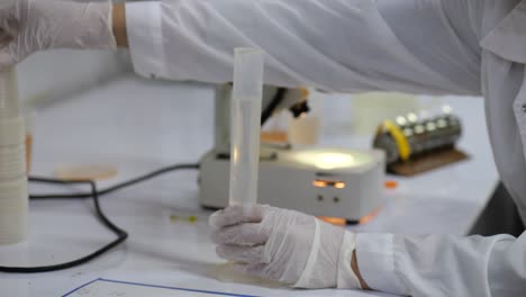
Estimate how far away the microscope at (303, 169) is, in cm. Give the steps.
Opposite edges: (199, 160), (384, 182)
Physical size ≈ 39.4 cm
Apparent size = √((384 − 199)² + (182 − 160)²) = 186 px
Focal length ≈ 730 px
Depth = focal length × physical size ÷ apparent size = 730 × 39.4 ÷ 186 = 154.6 cm
